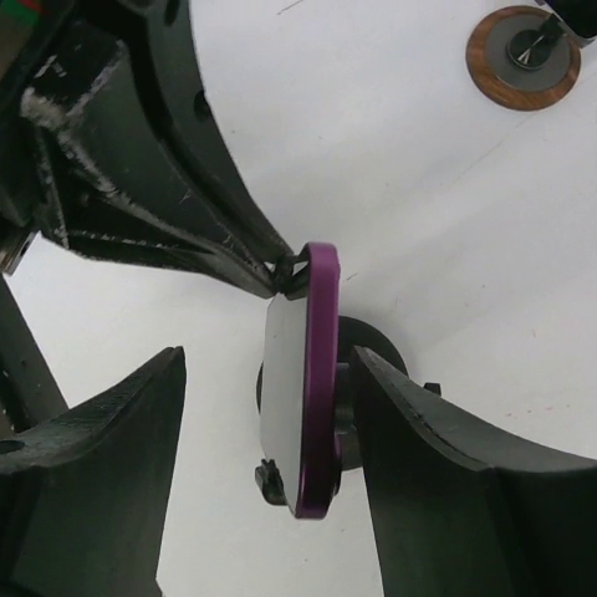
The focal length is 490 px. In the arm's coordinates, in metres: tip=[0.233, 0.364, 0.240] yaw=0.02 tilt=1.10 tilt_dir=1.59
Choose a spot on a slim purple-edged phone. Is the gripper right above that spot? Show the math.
Slim purple-edged phone: at (302, 355)
Where the gripper would land: (272, 386)
Error right in the picture ~ 0.010 m
Error up in the picture ~ -0.002 m
Picture right, in the arm's axes = (cos(yaw), sin(yaw)) = (cos(0.02), sin(0.02)) = (1.000, 0.020)
Picture up, in the arm's axes = (-sin(yaw), cos(yaw)) = (-0.020, 1.000)
Move = error right * picture right + error up * picture up = 0.010 * (1.000, 0.020) + (-0.002) * (-0.020, 1.000) = (0.010, -0.002) m
Target = tip + move = (0.233, 0.364) + (0.010, -0.002) = (0.243, 0.362) m
Length of the move = sqrt(0.010**2 + (-0.002)**2) = 0.010 m
Lined up (within 0.02 m)? 0.010 < 0.02, so yes
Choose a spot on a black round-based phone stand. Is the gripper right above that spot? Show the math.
Black round-based phone stand: at (357, 332)
Where the gripper would land: (272, 386)
Error right in the picture ~ 0.064 m
Error up in the picture ~ 0.038 m
Picture right, in the arm's axes = (cos(yaw), sin(yaw)) = (cos(0.02), sin(0.02)) = (1.000, 0.020)
Picture up, in the arm's axes = (-sin(yaw), cos(yaw)) = (-0.020, 1.000)
Move = error right * picture right + error up * picture up = 0.064 * (1.000, 0.020) + 0.038 * (-0.020, 1.000) = (0.063, 0.039) m
Target = tip + move = (0.233, 0.364) + (0.063, 0.039) = (0.296, 0.403) m
Length of the move = sqrt(0.063**2 + 0.039**2) = 0.074 m
Lined up (within 0.02 m)? 0.074 >= 0.02, so no
